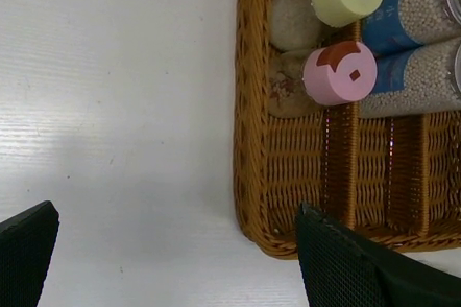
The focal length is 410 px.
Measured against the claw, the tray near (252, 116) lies right.
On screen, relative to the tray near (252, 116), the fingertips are lower.
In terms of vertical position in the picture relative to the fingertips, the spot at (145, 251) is further down.
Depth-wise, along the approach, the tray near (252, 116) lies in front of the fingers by 6.7 inches.
